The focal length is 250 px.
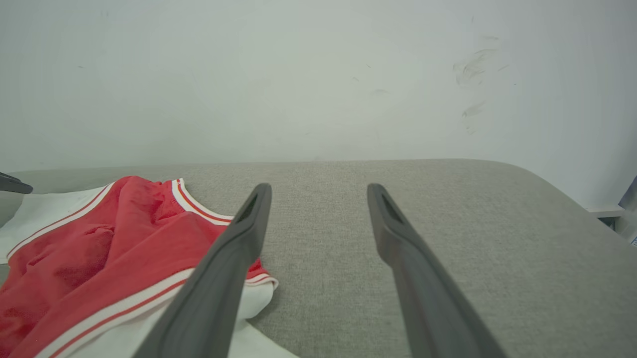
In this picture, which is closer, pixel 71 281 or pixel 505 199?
pixel 71 281

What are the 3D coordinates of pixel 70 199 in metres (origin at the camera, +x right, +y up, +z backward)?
(-0.327, -0.032, -0.309)

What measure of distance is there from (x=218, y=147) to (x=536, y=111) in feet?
2.40

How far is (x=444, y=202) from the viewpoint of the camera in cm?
28.0

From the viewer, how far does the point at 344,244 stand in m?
0.22

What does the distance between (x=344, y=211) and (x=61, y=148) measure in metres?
0.78

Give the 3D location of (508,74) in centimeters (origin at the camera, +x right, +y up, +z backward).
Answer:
(39.2, 20.7, -48.1)

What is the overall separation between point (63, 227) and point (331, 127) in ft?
1.52

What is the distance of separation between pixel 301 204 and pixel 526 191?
0.29 m

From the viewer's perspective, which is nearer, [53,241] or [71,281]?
[71,281]

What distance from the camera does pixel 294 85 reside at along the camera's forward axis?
0.51 meters

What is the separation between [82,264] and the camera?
155 millimetres

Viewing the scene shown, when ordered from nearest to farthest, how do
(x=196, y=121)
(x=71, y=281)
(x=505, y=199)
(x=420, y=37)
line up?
(x=71, y=281)
(x=505, y=199)
(x=420, y=37)
(x=196, y=121)

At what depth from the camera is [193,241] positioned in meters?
0.18

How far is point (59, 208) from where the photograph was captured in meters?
0.29

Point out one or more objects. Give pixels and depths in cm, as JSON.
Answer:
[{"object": "garment", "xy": [99, 248], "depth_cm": 16.6}, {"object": "white wall", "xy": [318, 75], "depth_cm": 50.0}]

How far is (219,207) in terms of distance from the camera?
0.28m

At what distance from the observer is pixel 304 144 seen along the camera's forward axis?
0.58 meters
